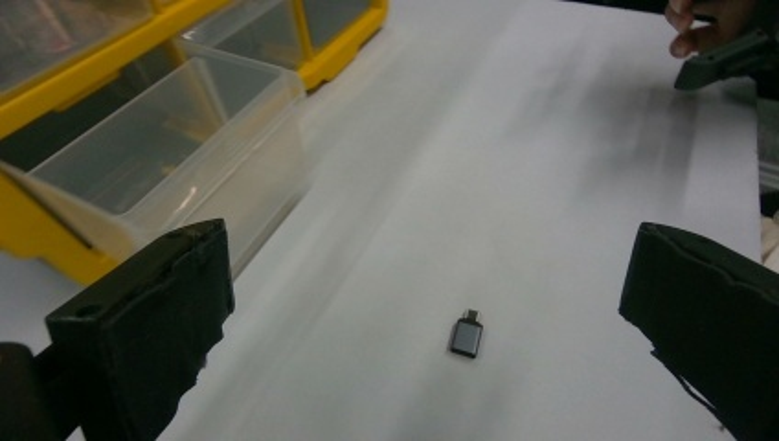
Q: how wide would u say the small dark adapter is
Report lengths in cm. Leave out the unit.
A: 1.6
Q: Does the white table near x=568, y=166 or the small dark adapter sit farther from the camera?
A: white table
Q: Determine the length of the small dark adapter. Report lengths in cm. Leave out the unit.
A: 2.7
